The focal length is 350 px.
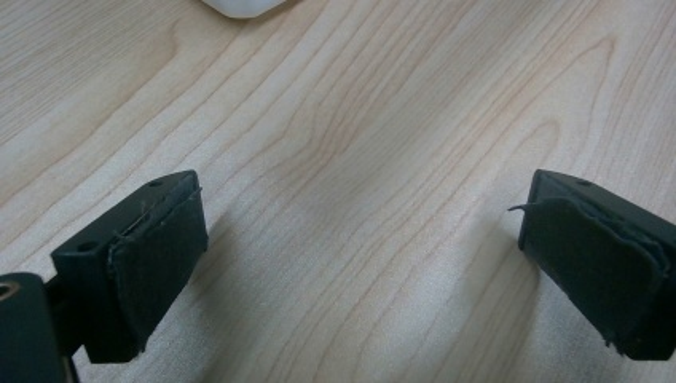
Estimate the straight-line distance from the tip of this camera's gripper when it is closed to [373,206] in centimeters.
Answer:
0.5

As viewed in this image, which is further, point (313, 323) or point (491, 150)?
point (491, 150)

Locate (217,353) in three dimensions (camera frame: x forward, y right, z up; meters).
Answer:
(0.092, -0.032, -0.043)

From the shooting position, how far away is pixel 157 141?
0.12 m

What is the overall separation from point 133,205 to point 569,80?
145mm

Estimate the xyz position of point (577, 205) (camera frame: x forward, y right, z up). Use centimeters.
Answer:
(7.0, 4.9, -0.3)

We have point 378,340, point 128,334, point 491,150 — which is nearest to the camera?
point 128,334

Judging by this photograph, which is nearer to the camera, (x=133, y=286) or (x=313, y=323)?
(x=133, y=286)

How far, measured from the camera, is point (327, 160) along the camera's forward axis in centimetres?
11.4

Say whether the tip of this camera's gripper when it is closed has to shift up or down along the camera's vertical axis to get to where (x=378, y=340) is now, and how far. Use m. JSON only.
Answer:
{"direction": "down", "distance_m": 0.038}

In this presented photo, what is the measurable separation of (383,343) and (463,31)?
118mm

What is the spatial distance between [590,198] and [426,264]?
44 mm

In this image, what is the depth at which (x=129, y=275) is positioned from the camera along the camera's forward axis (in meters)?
0.06

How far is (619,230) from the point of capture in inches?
2.41

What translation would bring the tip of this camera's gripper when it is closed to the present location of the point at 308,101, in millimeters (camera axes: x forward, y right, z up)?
(11, -20, 34)

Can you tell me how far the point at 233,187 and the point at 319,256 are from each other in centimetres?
3.6

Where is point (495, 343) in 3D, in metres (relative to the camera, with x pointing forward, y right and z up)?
(0.092, 0.042, -0.041)

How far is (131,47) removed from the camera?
0.14m

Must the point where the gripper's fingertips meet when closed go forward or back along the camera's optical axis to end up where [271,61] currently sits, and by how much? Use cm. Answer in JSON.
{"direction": "forward", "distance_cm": 1.9}

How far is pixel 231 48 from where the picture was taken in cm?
13.3

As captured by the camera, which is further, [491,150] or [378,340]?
[491,150]

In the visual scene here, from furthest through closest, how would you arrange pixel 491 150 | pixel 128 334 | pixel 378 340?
1. pixel 491 150
2. pixel 378 340
3. pixel 128 334

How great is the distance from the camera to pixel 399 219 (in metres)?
0.11

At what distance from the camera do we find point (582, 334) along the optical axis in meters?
0.09

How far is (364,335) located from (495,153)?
7.1 centimetres

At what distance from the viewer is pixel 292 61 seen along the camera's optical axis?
5.13 inches
